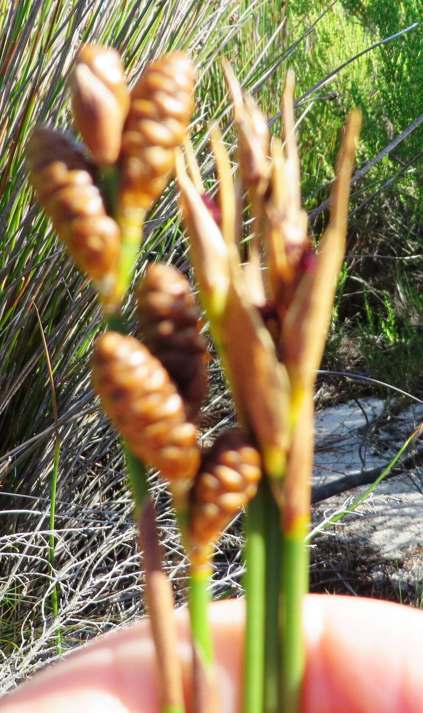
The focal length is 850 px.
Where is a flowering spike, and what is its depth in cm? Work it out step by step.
Pixel: (75, 205)
Edge pixels: (38, 127), (109, 299)
Apparent size = √((109 - 38)² + (299 - 127)²) = 186 px
Physical size ≈ 1.6 cm
Distance from the camera = focal length × physical size / apparent size = 850 × 1.6 / 186 = 7.3 cm
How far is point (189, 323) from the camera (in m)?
0.080
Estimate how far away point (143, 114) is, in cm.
7.3
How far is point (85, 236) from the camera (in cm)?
7.2
